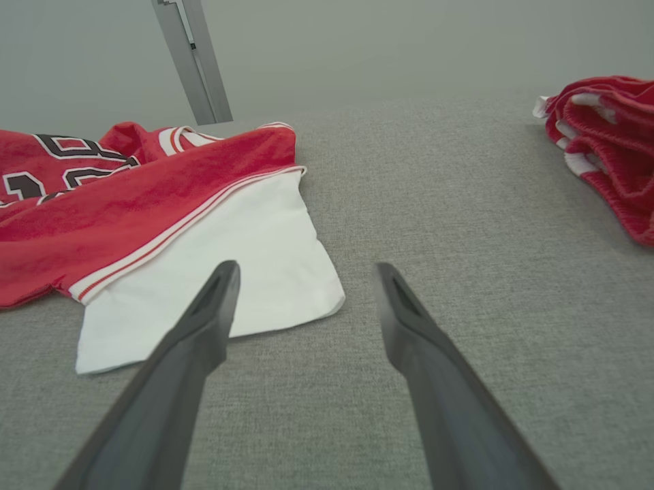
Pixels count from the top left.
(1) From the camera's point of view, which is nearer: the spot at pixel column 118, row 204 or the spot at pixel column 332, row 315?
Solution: spot at pixel column 332, row 315
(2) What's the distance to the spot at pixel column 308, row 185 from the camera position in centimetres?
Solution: 25.1
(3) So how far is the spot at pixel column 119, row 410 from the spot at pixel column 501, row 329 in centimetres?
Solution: 15.5
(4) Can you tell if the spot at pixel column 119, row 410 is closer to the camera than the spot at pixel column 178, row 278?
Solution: yes
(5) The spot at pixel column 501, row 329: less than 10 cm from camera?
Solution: no
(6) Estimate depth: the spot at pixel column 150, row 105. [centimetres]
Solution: 63.0
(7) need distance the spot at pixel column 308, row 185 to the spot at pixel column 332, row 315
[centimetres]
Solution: 11.5
